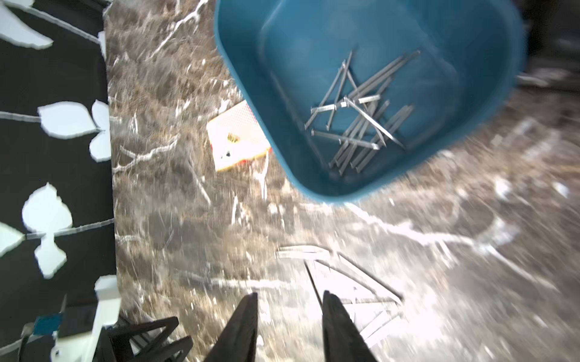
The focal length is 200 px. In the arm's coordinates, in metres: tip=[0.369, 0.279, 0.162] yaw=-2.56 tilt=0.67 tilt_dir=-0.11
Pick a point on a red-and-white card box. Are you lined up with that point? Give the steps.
Red-and-white card box: at (235, 137)
Where the gripper would land if lowered vertically: (360, 229)
Error right in the image ≈ -0.160 m
Error up in the image ≈ 0.101 m
Image right, in the arm's axes = (cos(yaw), sin(yaw)) = (cos(-2.56), sin(-2.56)) = (-0.836, -0.549)
Image up, in the arm's axes = (-sin(yaw), cos(yaw)) = (0.549, -0.836)
Move = error right × image right + error up × image up = -0.160 × (-0.836, -0.549) + 0.101 × (0.549, -0.836) = (0.189, 0.003) m
Goal = tip + move = (0.369, 0.279) + (0.189, 0.003) = (0.558, 0.282) m
Distance to move = √(0.189² + 0.003²) = 0.189 m
Lined up (within 0.02 m)? 0.189 ≥ 0.02, so no
